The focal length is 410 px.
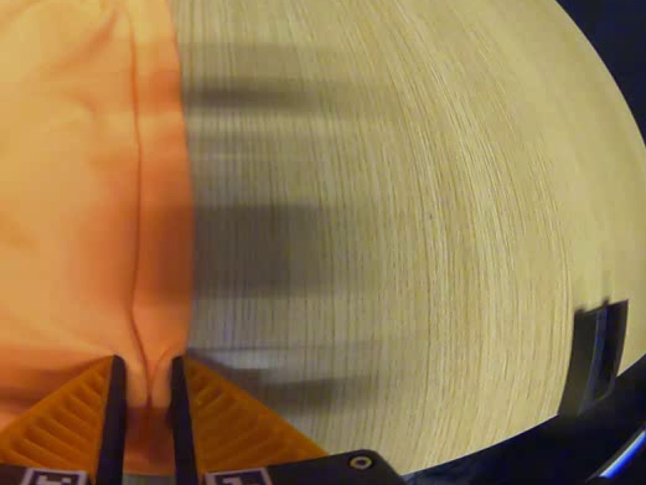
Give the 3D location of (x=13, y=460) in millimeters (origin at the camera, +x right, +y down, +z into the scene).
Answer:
(-65, 66, 62)

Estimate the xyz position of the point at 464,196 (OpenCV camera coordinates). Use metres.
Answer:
(0.074, -0.023, 0.194)

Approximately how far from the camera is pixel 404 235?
0.579 feet

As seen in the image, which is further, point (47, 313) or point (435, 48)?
point (435, 48)

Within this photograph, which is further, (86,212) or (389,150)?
(389,150)

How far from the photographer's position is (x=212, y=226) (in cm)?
15.1

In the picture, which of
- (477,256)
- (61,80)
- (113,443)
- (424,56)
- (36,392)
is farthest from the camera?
(424,56)

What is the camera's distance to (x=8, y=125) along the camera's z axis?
5.02 inches

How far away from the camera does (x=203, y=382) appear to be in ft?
0.397

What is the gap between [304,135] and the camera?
0.574ft

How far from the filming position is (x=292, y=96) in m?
0.179

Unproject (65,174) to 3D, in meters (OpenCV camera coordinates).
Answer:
(-0.101, -0.031, 0.132)

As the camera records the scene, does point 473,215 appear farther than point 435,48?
No

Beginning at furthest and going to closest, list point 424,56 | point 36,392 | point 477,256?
point 424,56, point 477,256, point 36,392

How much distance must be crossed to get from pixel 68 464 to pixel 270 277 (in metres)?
0.103

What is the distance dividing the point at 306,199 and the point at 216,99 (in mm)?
66

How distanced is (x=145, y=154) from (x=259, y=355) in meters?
0.103

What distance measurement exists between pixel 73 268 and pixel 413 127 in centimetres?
17.5

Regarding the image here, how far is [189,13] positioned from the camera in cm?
17.9

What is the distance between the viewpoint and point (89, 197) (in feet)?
0.438

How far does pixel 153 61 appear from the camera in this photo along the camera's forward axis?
161 mm

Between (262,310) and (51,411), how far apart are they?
8.5 centimetres

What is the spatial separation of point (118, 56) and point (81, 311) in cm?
13.8
